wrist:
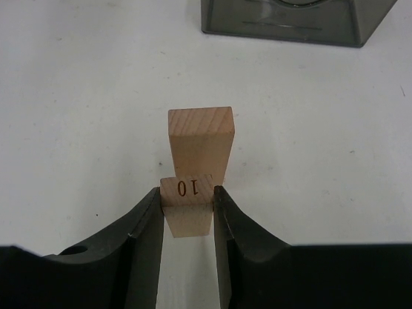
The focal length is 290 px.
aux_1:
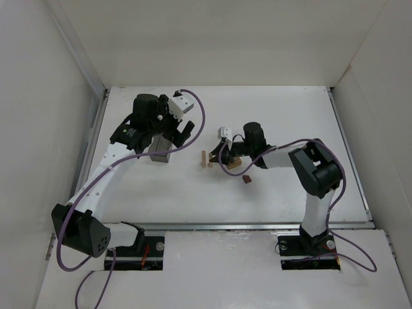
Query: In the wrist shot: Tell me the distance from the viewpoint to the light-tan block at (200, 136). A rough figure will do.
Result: roughly 13 centimeters
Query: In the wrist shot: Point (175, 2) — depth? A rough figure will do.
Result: roughly 30 centimeters
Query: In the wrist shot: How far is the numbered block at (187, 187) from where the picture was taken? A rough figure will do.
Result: roughly 13 centimeters
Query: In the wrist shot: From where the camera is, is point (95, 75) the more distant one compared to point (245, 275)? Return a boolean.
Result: true
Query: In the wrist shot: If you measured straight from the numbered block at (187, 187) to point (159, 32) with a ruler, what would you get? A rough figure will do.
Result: roughly 20 centimeters
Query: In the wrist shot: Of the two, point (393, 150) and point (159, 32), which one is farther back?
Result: point (159, 32)
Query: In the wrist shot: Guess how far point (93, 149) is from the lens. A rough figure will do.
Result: roughly 22 centimeters
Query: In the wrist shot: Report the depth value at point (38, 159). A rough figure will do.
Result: roughly 22 centimeters
